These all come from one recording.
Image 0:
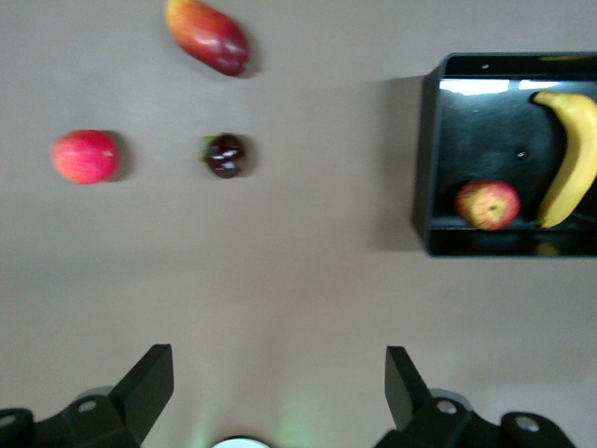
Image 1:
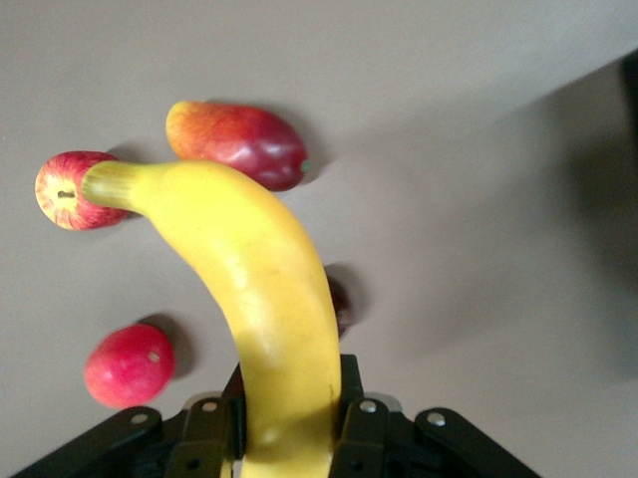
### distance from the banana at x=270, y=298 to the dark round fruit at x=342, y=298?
0.204m

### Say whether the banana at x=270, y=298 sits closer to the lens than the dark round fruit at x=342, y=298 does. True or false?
true

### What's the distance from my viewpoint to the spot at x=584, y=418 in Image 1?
0.342m

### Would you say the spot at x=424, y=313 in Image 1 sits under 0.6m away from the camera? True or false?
true

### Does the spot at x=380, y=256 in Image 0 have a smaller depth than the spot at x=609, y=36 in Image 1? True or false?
false

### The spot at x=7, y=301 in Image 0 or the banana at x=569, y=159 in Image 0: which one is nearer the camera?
the banana at x=569, y=159 in Image 0

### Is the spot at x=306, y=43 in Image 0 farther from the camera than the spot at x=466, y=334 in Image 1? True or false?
true

